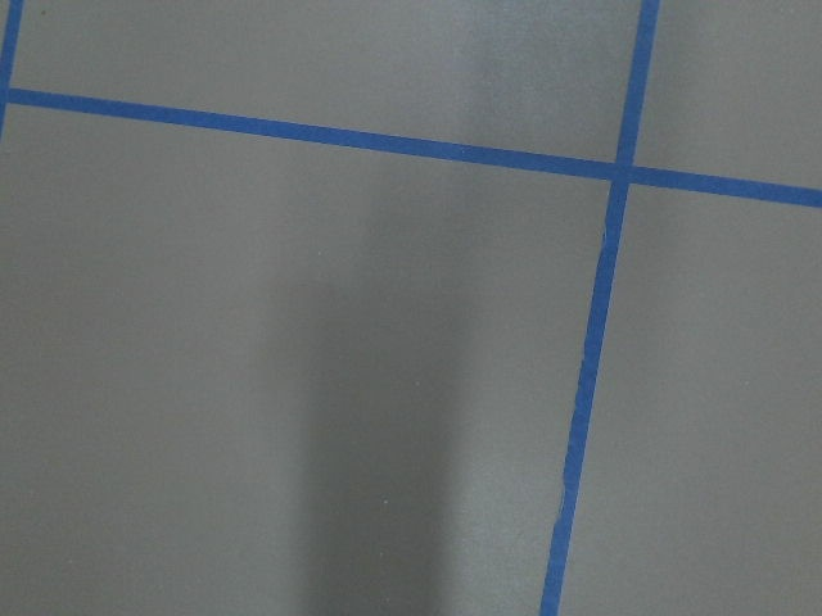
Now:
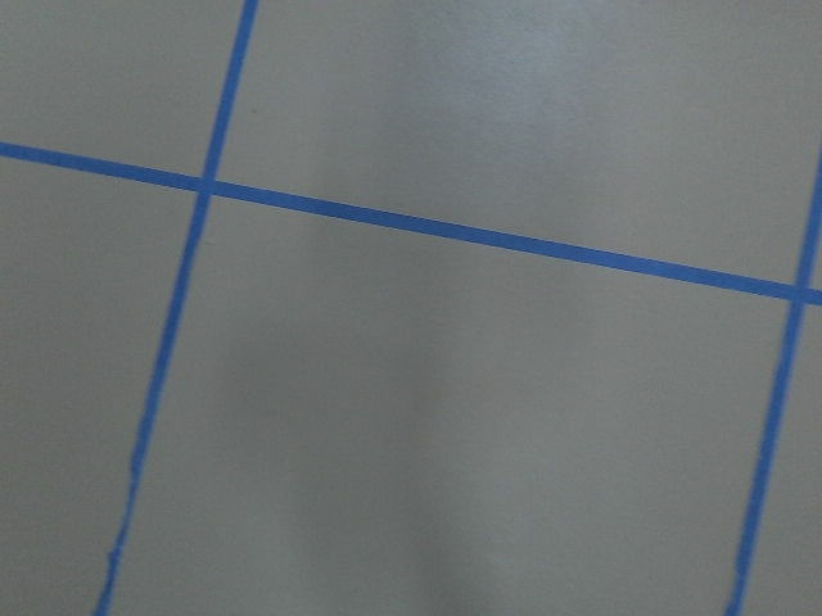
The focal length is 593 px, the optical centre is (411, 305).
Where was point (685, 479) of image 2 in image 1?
[496, 381]
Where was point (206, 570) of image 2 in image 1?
[13, 487]
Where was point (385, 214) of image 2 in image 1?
[176, 111]
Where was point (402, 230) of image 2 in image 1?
[194, 127]
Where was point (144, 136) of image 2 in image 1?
out of view
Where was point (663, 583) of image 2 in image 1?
[475, 494]
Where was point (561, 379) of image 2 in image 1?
[362, 278]
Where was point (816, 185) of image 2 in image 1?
[638, 49]
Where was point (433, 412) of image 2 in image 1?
[230, 319]
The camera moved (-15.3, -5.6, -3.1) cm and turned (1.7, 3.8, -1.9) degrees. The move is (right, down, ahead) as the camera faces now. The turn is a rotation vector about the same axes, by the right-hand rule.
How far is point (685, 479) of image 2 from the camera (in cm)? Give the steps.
In image 1: (496, 381)
Lens distortion: small
Corrected for the turn = (496, 381) rotated by (-1.7, -3.8, 1.9) degrees = (454, 400)
Disparity in x = 454 - 685 = -231 px
Pixels from centre = 454 - 411 = 43 px
Depth = (focal length * move right - pixels from centre * move ahead) / disparity = (593 * (-15.3) - 43 * (-3.1)) / (-231) = (-9072.9 - (-133.3)) / (-231) = -8939.6 / (-231) = 38.7 cm
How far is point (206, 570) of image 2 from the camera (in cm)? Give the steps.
In image 1: (13, 487)
Lens distortion: small
Corrected for the turn = (13, 487) rotated by (-1.7, -3.8, 1.9) degrees = (-58, 501)
Disparity in x = -58 - 206 = -264 px
Pixels from centre = -58 - 411 = -469 px
Depth = (focal length * move right - pixels from centre * move ahead) / disparity = (593 * (-15.3) - (-469) * (-3.1)) / (-264) = (-9072.9 - 1453.9) / (-264) = -10526.8 / (-264) = 39.9 cm
